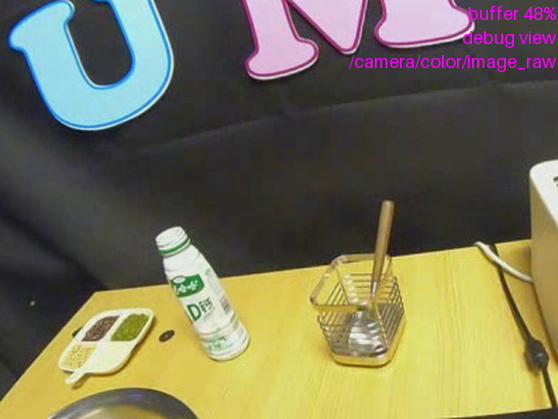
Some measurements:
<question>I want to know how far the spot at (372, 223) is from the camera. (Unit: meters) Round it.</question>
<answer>0.79 meters</answer>
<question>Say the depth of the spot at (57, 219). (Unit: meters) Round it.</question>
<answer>0.86 meters</answer>
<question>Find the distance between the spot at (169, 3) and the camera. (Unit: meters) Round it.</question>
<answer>0.68 meters</answer>
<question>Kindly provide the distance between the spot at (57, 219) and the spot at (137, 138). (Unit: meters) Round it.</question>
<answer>0.26 meters</answer>
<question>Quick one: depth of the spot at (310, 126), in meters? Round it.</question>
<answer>0.74 meters</answer>
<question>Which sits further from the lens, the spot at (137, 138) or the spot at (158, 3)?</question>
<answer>The spot at (137, 138)</answer>
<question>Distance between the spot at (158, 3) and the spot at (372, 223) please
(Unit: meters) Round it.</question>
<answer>0.58 meters</answer>
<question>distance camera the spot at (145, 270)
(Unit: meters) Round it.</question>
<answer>0.91 meters</answer>
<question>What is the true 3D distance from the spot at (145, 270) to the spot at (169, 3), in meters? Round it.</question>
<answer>0.59 meters</answer>
